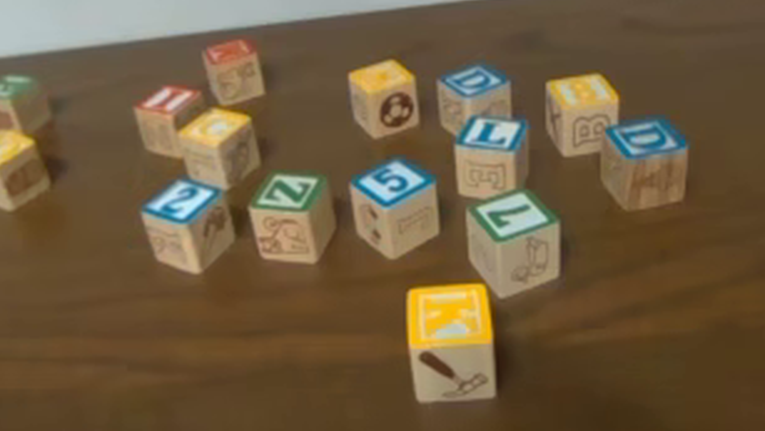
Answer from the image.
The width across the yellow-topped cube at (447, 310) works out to 1.1 inches.
